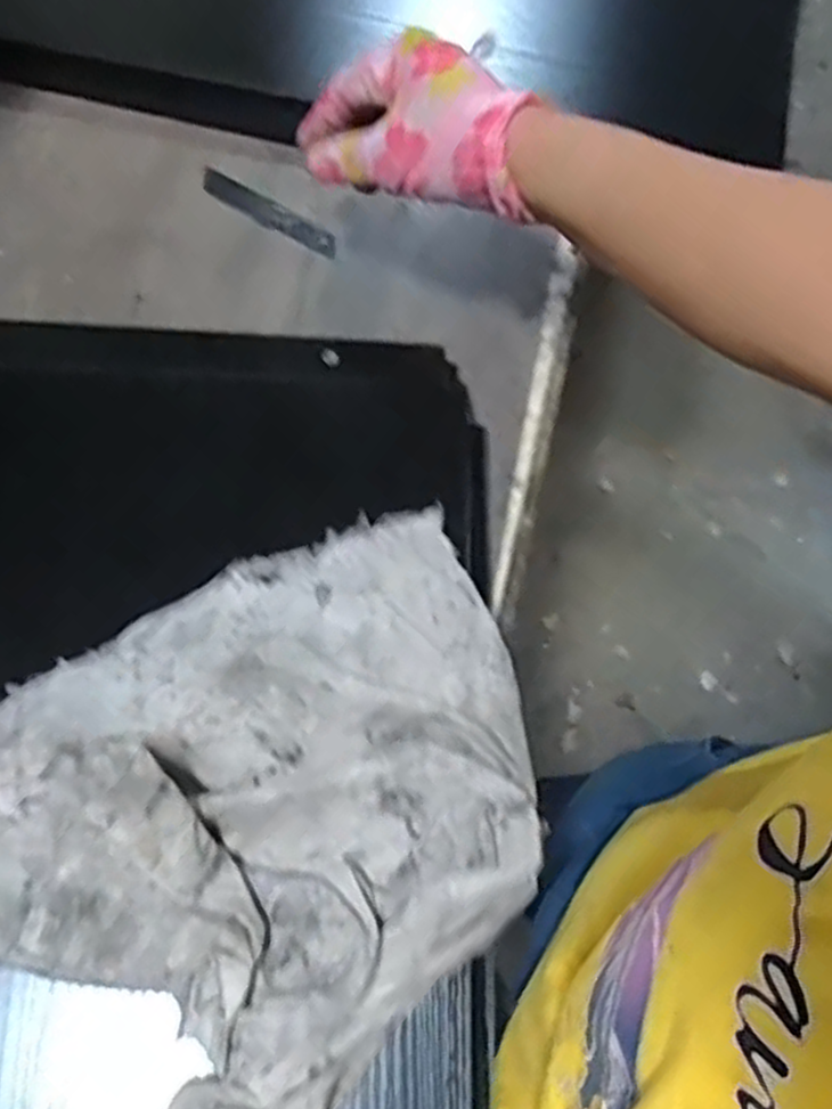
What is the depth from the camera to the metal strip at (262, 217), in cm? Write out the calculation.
Opposite edges: (203, 177), (335, 250)
Actual size parallel to the image plane ~ 9.6 cm
Size in the image = sqrt((335 - 203)**2 + (250 - 177)**2) = 151 px
Focal length ~ 890 px
Depth = focal length * actual size / size in the image = 890 * 9.6 / 151 = 56.6 cm
